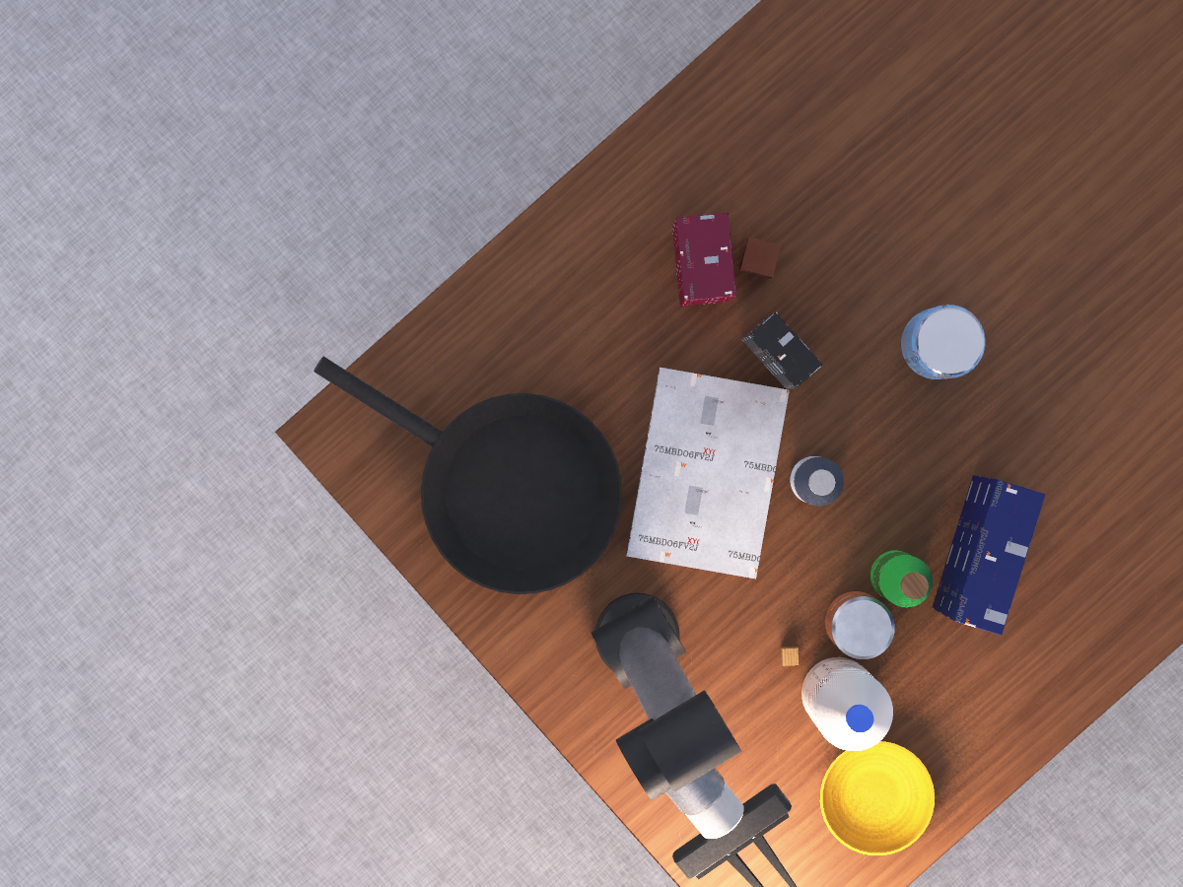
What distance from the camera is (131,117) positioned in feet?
14.373

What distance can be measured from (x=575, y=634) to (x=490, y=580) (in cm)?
12.6

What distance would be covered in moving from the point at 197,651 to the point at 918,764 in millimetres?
1179

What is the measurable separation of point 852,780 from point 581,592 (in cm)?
39.7

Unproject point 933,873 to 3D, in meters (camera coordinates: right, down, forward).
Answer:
(0.485, 0.611, 4.392)

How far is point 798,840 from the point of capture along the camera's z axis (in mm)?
3730

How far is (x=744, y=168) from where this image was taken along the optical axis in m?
3.722

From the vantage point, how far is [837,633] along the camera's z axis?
361.8cm

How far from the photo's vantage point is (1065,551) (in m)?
3.726

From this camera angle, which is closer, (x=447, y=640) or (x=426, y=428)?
(x=426, y=428)

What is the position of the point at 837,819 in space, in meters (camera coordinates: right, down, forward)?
(0.295, 0.452, 3.713)

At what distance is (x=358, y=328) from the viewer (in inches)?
172.60

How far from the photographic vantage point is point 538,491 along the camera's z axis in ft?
12.211

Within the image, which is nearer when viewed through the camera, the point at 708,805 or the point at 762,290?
the point at 708,805

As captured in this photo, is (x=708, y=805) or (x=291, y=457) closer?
(x=708, y=805)

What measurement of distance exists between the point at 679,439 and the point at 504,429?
0.695 feet

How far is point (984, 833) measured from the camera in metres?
4.391

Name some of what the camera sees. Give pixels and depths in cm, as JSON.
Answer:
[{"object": "box", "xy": [704, 259], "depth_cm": 354.6}, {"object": "book", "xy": [708, 473], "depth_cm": 370.4}]
